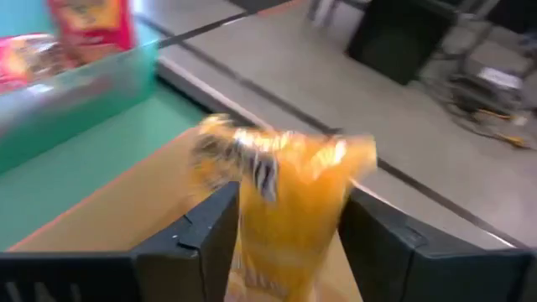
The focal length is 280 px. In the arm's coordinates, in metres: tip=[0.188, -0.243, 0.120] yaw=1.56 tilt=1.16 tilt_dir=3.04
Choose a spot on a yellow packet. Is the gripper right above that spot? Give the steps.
Yellow packet: pixel (289, 209)
Where the gripper would land: (293, 198)
Offset right in the image ≈ -0.007 m
Offset up in the image ≈ -0.016 m
Image right, in the arm's axes = (cos(yaw), sin(yaw)) = (cos(1.56), sin(1.56)) = (0.011, 1.000)
Image up, in the arm's axes = (-sin(yaw), cos(yaw)) = (-1.000, 0.011)
Move = offset right · image right + offset up · image up = -0.007 · (0.011, 1.000) + (-0.016) · (-1.000, 0.011) = (0.016, -0.007) m
Goal = tip + move = (0.188, -0.243) + (0.016, -0.007) = (0.204, -0.250) m
Distance to move = √(0.016² + (-0.007)²) = 0.017 m
Lined up (within 0.02 m)? 0.017 < 0.02, so yes
